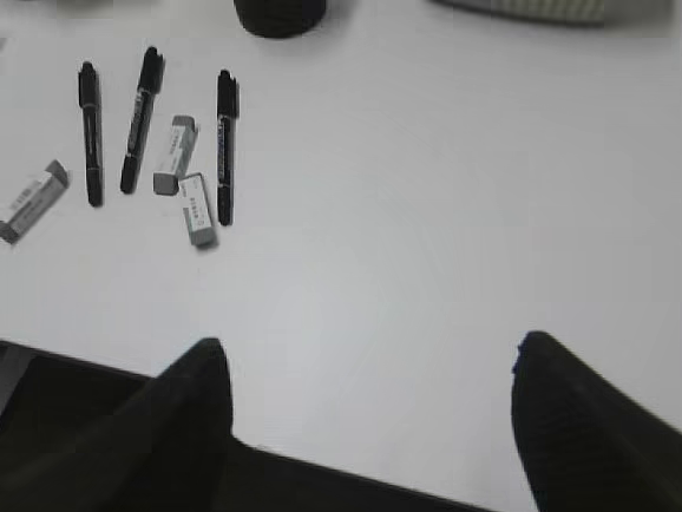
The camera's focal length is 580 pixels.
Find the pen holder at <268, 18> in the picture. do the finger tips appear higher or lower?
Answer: Lower.
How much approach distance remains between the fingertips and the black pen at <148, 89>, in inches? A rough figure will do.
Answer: Roughly 14 inches.
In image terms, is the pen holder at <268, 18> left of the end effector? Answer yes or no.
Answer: Yes.
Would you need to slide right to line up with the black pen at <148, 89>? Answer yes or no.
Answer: No.
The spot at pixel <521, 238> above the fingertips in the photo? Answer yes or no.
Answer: Yes.
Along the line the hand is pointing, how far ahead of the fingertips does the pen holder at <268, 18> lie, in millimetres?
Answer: Roughly 399 millimetres.
